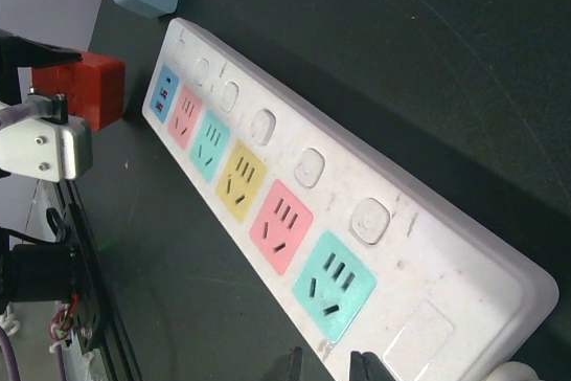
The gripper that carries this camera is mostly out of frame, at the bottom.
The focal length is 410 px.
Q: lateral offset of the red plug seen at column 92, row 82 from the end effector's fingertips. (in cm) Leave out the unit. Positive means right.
-20.4
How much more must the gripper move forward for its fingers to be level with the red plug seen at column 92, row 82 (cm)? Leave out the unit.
30.3
